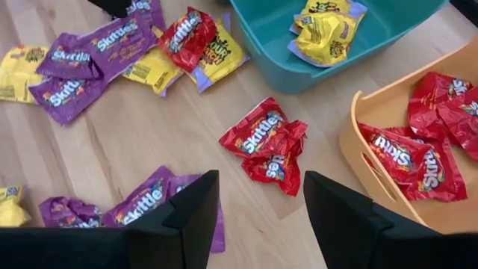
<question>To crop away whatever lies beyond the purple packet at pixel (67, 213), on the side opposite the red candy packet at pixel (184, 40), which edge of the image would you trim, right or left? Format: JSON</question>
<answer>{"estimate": "left"}</answer>
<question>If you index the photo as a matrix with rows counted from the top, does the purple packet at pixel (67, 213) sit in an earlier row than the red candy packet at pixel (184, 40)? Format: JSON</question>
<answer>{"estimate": "no"}</answer>
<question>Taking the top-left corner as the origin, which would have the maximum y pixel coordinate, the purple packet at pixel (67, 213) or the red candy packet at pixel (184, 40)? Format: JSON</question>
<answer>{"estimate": "the purple packet"}</answer>
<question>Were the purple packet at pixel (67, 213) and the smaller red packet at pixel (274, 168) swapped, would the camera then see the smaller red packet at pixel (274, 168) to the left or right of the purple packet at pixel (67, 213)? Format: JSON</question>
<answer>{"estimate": "left"}</answer>
